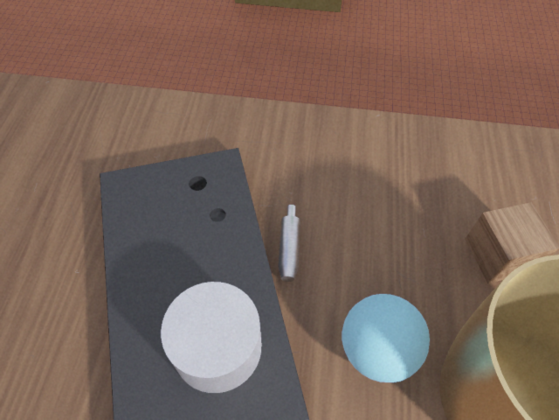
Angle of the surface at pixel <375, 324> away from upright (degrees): 67°
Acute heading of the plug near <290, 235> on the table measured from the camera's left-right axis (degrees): 87°
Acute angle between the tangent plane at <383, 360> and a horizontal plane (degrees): 50°
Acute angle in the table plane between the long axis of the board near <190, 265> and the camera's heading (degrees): 15°
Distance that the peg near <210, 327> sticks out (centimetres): 3.0 cm
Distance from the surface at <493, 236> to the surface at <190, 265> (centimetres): 16.9 cm
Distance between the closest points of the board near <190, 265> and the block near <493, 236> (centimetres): 12.3 cm
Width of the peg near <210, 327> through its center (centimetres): 4.5 cm
